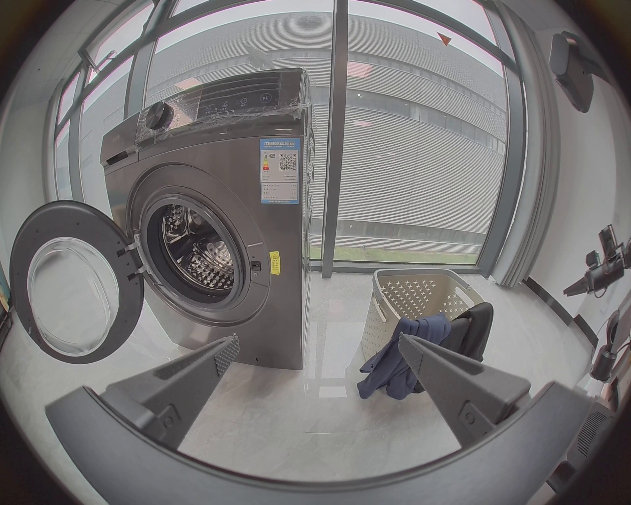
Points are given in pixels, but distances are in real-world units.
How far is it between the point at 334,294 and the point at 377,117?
1096mm

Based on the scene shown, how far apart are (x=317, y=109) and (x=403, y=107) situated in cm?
53.8

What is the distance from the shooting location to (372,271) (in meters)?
1.184

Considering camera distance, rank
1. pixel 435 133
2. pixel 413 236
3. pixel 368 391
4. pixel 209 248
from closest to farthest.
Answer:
pixel 368 391 < pixel 209 248 < pixel 435 133 < pixel 413 236

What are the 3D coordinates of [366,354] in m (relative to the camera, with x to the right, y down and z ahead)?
(0.203, 0.407, 0.599)

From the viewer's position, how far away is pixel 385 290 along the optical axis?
2.010 feet

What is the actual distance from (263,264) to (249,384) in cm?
49.2

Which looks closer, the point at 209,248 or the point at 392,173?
the point at 209,248

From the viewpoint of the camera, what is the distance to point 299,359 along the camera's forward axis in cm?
51.6

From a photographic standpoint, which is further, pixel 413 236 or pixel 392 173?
pixel 413 236

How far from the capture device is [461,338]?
1.261 ft

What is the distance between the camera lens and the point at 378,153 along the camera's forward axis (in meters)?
0.923

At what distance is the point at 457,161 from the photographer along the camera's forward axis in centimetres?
89.8

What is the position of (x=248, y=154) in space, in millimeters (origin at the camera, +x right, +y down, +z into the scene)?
(-111, -164, 252)

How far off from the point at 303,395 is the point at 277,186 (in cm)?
64.2

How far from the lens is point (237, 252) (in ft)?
1.127

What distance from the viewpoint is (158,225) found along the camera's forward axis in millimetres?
381
